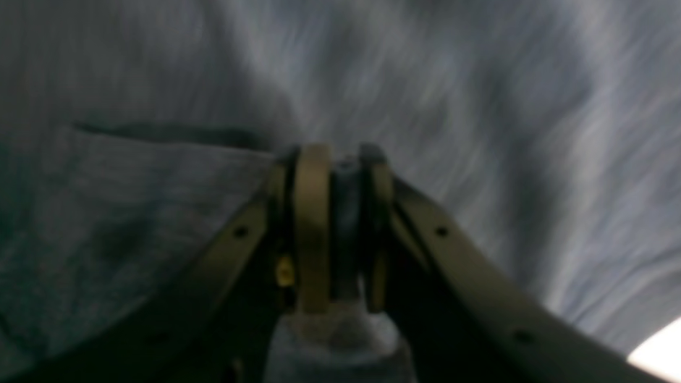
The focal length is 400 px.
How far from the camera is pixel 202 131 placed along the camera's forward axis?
6.35 inches

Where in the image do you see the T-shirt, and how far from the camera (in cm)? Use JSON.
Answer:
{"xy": [385, 41], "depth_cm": 15.8}

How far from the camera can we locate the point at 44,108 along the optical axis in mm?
159

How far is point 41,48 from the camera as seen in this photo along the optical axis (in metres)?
0.154

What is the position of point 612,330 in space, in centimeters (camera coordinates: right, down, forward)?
(12.0, 6.1, 17.3)

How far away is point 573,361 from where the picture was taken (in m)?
0.051

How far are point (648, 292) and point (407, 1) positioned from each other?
0.163 meters

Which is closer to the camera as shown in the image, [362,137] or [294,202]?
[294,202]

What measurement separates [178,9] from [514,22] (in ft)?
0.432

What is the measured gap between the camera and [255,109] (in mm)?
157

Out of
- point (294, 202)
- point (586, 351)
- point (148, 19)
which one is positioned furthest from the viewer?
point (148, 19)

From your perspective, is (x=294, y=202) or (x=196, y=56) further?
(x=196, y=56)

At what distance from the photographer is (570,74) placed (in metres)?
0.161

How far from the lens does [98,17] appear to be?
0.152 metres

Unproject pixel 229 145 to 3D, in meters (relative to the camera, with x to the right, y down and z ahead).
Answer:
(-0.043, -0.018, 0.156)

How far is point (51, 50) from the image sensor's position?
0.507ft

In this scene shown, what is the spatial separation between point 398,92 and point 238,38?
0.066 metres

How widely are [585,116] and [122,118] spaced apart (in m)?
0.188
